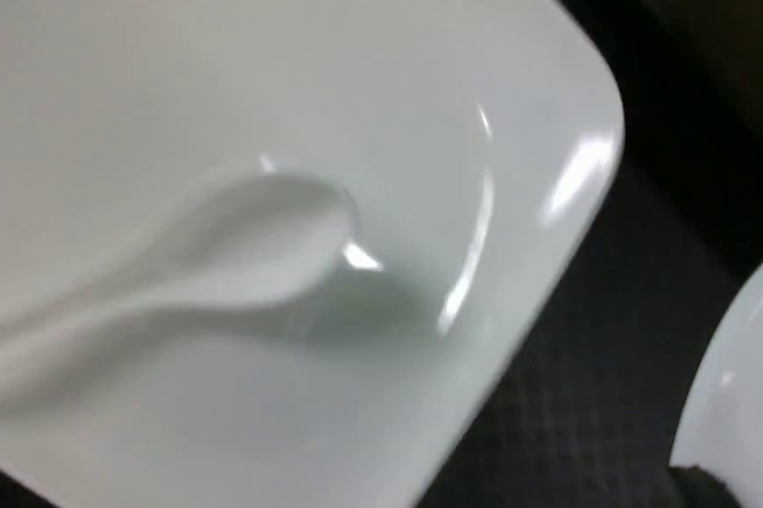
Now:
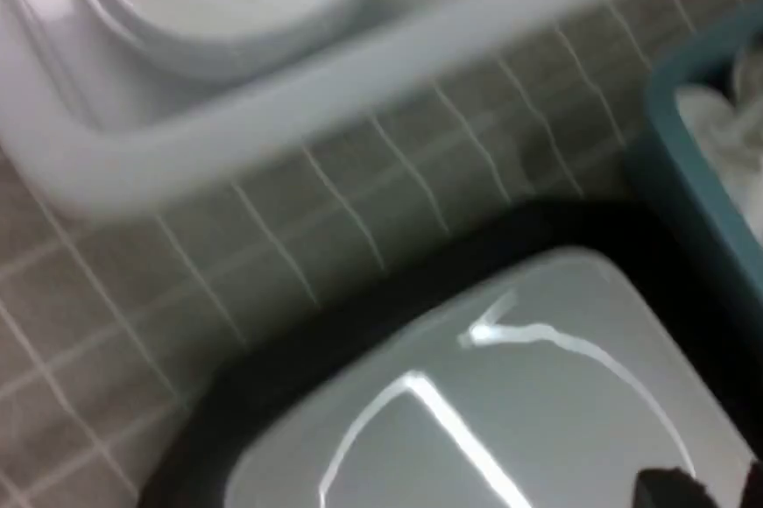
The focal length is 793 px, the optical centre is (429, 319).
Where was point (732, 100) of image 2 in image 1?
out of view
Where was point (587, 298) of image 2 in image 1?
out of view
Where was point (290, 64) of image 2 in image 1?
out of view
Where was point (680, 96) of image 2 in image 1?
out of view
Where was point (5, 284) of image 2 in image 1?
out of view
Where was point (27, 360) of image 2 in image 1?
out of view
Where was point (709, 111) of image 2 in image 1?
out of view
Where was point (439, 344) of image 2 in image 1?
out of view
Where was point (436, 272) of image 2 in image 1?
out of view
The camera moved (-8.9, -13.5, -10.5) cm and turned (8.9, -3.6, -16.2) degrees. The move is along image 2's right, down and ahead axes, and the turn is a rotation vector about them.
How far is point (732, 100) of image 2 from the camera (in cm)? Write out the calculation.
In image 1: out of view, so can't triangulate
Estimated depth ≈ 40.7 cm
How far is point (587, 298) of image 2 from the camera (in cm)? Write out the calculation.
In image 1: out of view, so can't triangulate
Estimated depth ≈ 40.0 cm
